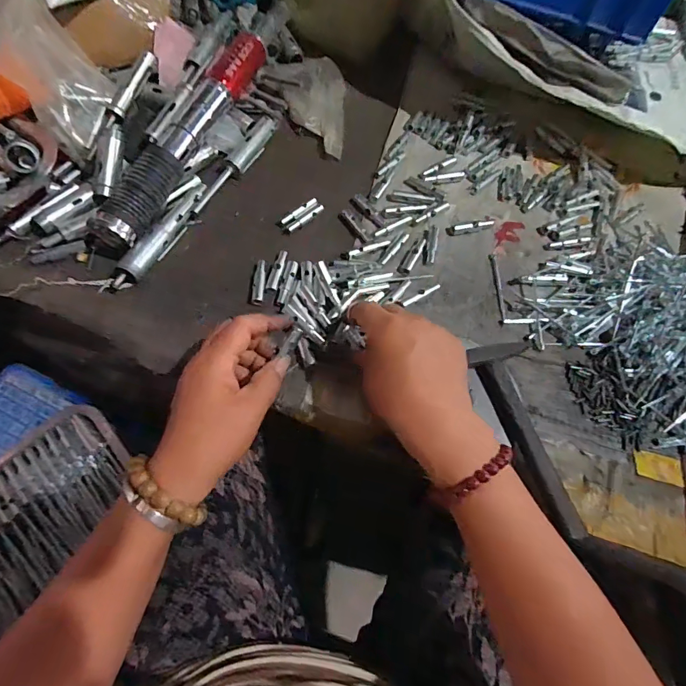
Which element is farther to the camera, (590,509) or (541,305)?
(541,305)

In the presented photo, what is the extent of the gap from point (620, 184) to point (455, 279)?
29.2 cm

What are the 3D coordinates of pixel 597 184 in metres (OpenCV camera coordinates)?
(0.331, -0.207, 0.558)

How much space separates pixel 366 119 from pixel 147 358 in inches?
16.37

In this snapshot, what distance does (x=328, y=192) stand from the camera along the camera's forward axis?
0.514 metres

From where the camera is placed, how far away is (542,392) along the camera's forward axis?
16.39 inches

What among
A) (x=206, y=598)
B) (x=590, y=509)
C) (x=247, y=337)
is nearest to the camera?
(x=247, y=337)

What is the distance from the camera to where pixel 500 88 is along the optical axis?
0.604m

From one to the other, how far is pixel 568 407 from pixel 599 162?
36.0 cm

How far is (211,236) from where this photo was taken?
469mm

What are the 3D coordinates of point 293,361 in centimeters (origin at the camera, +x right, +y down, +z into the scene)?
(-4.7, 1.8, 40.9)

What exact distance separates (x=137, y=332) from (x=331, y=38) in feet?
1.657

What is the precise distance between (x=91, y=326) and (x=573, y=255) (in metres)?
0.528

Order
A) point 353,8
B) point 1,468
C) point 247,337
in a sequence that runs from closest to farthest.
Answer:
point 247,337 < point 1,468 < point 353,8

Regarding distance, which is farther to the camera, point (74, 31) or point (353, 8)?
point (353, 8)

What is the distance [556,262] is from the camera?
0.487 metres

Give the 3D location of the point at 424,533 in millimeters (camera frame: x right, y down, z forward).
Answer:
(89, 207, 467)

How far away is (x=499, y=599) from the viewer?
278mm

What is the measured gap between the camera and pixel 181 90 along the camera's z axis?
0.477 m

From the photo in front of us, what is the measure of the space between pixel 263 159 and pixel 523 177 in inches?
13.03

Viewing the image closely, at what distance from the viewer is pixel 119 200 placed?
1.348ft

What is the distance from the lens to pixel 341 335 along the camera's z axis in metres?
0.412

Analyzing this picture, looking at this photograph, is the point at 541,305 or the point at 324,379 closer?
the point at 324,379
